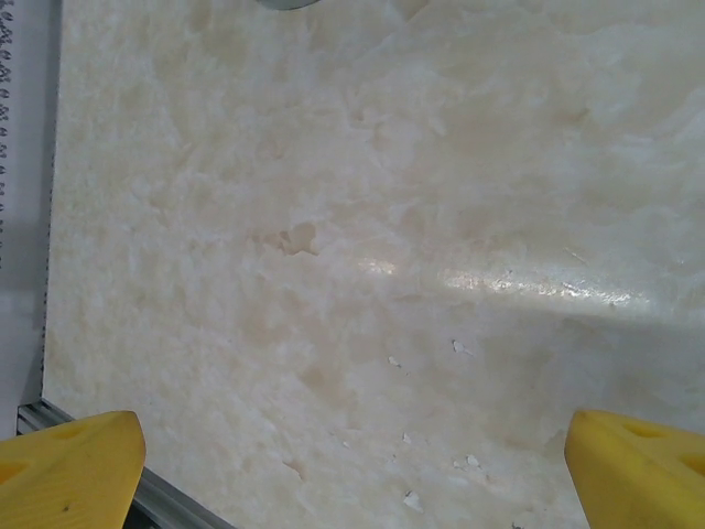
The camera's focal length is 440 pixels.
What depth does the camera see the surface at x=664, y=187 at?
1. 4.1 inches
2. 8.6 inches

2

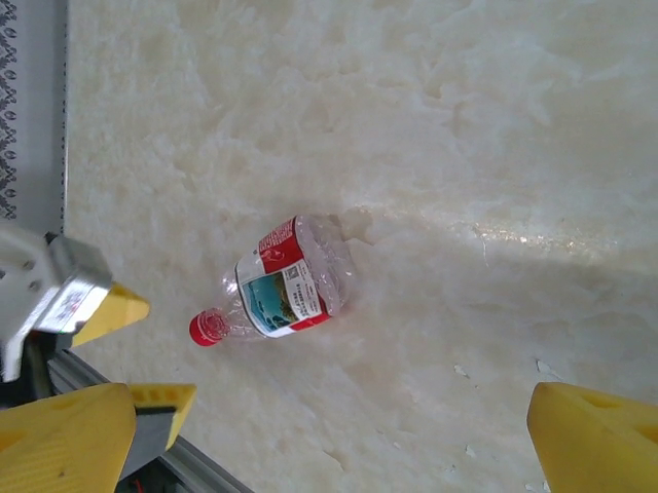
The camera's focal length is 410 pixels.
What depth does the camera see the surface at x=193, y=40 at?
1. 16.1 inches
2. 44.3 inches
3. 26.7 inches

1

